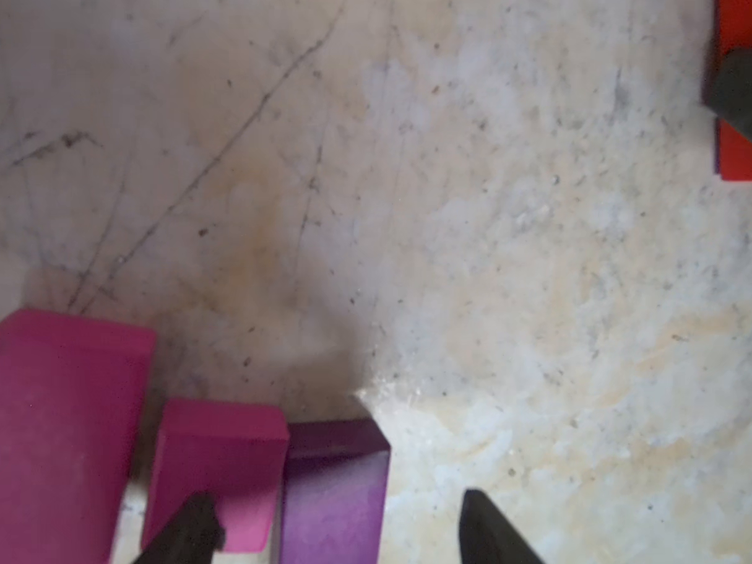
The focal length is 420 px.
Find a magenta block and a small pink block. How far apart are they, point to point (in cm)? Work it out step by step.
Magenta block: pixel (65, 365), depth ≈ 8.3 cm
Small pink block: pixel (223, 442), depth ≈ 9.6 cm
Offset in the image plane ≈ 3.4 cm
Depth offset = 9.6 - 8.3 = 1.3 cm
Distance = √(offset in the image plane² + depth offset²) = √(3.4² + 1.3²) = 3.6 cm
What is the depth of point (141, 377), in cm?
8.8
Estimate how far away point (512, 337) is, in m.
0.13
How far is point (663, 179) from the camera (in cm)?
13.6
